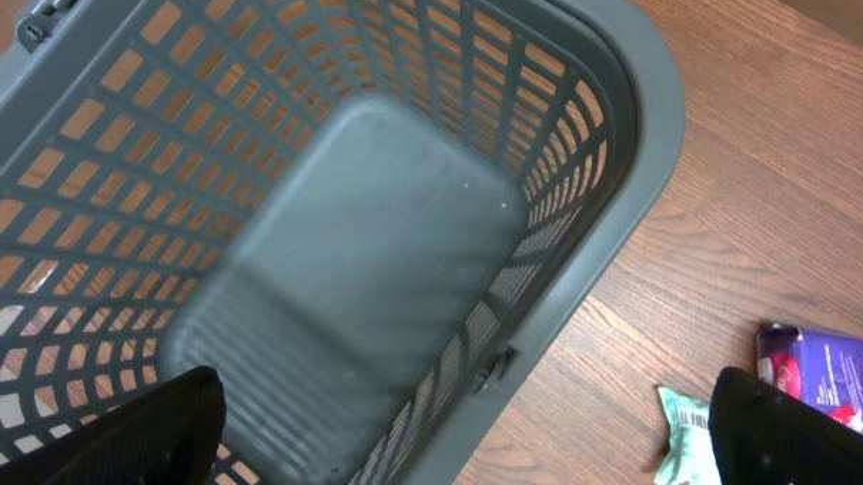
jaw tips to the grey basket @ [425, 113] forward along the gripper's axis ... 394 mm
claw tip to the purple packet distance ... 438 mm
fingertip-to-grey basket lateral offset ... 33 mm left
